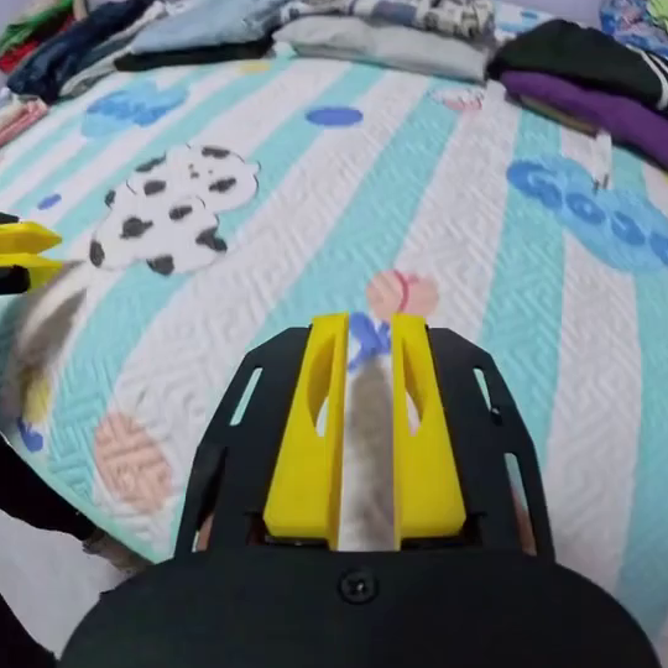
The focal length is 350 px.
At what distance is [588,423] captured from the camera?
18.3 cm

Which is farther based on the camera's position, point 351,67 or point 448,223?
point 351,67

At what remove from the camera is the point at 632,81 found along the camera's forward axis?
0.288 metres

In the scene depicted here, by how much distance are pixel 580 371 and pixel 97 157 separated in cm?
54.1

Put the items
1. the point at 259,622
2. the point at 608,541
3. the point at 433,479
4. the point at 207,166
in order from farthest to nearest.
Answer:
the point at 207,166
the point at 608,541
the point at 433,479
the point at 259,622

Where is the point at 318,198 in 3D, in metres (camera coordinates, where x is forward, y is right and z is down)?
(0.286, -0.015, -0.116)

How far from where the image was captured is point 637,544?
14.1cm

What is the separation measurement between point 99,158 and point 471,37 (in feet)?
1.766

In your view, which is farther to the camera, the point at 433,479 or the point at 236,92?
the point at 236,92

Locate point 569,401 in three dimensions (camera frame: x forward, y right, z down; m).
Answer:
(0.192, 0.151, 0.045)

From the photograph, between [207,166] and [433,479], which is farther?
[207,166]

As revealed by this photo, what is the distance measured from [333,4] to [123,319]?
0.524 m

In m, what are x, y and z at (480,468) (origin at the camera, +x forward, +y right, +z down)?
(0.068, 0.031, 0.029)

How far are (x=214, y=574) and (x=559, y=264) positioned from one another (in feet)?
0.990

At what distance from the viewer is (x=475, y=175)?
301mm

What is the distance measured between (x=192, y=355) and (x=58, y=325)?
13.1cm

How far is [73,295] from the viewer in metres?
0.243

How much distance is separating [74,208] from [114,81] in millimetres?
423

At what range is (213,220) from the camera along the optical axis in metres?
0.277

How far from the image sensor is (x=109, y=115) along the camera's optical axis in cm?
40.5

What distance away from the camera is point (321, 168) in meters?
0.307

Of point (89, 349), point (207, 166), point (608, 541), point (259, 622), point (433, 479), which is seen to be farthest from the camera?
point (207, 166)

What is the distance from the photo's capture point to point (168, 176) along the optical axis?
0.313 metres
